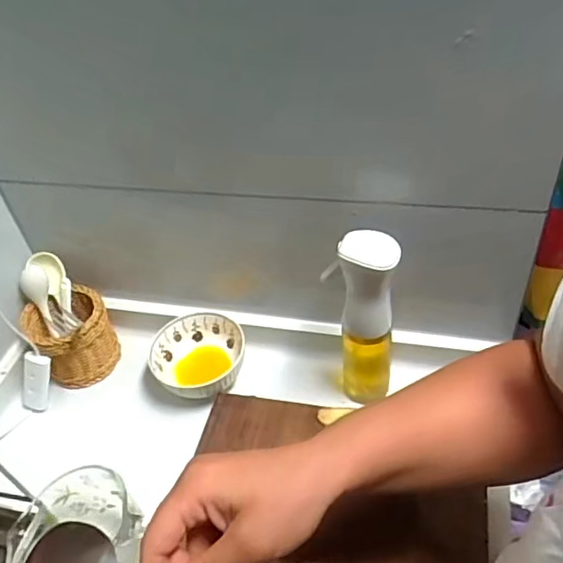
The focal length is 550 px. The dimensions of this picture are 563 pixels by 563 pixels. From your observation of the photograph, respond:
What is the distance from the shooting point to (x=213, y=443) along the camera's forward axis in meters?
0.609

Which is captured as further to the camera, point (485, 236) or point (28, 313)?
point (28, 313)

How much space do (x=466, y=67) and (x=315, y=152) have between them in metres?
0.158

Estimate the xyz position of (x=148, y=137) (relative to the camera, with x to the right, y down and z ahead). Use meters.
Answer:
(-0.125, -0.136, 0.519)

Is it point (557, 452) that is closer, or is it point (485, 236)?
point (557, 452)

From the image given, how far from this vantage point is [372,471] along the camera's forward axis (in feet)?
1.006

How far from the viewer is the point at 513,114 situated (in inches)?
20.81

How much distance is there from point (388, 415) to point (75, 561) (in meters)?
0.184

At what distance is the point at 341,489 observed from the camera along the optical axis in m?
0.295

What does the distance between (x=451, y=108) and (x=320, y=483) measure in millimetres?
364

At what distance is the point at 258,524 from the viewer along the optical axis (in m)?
0.271

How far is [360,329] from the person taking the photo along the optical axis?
552 millimetres

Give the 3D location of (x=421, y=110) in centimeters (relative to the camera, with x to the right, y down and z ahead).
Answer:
(12.6, -15.4, 49.7)

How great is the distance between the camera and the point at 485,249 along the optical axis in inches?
21.78

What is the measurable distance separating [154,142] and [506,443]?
1.294 ft

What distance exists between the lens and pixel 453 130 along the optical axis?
0.530 metres

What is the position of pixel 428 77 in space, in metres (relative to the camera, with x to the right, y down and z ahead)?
(0.120, -0.167, 0.453)

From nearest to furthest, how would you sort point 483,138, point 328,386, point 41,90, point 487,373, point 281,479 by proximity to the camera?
point 281,479, point 487,373, point 41,90, point 483,138, point 328,386

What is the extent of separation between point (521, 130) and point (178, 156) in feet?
1.116

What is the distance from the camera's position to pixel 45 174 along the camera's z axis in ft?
2.008

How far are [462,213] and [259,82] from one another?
225 mm

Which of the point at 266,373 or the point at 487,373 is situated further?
the point at 266,373

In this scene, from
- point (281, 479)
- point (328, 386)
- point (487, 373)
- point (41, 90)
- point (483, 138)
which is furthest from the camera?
point (328, 386)
